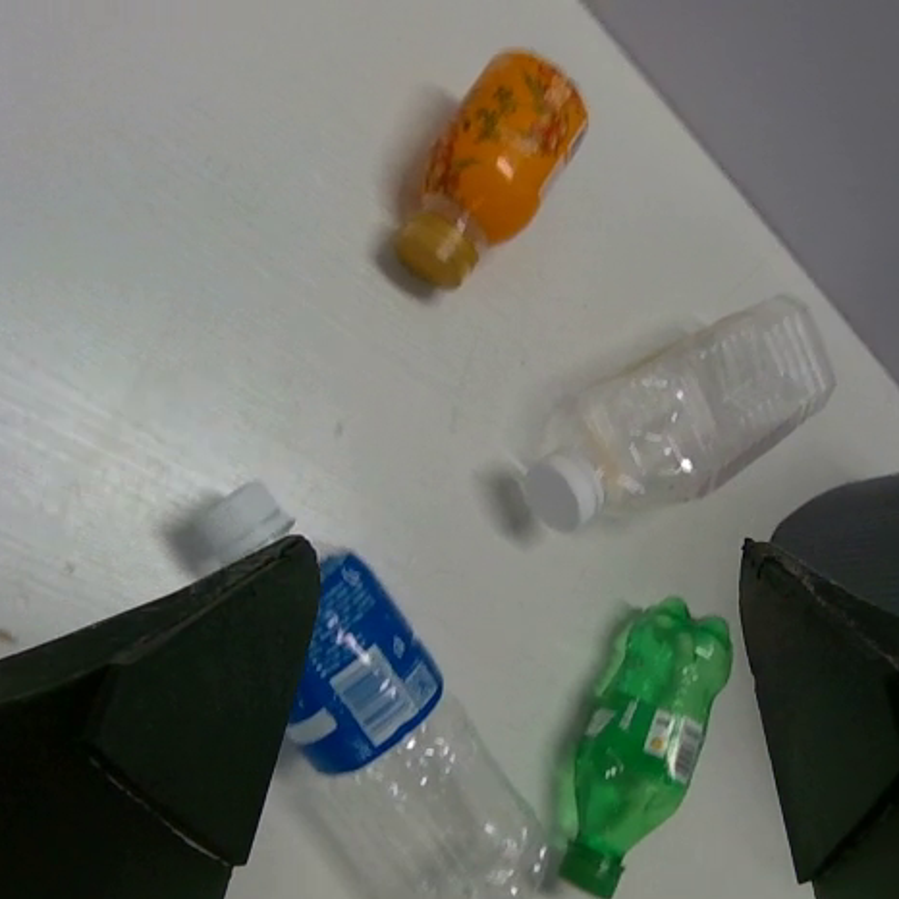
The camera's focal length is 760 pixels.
(1) Of the small bottle at 402,786 or the white cap at 564,492, which one would someone be wrong to call the one on the left in this photo?
Solution: The white cap
(2) If the white cap at 564,492 and the small bottle at 402,786 are sorted by x with reverse=True, which ends up last, the white cap at 564,492 or the small bottle at 402,786?
Solution: The small bottle
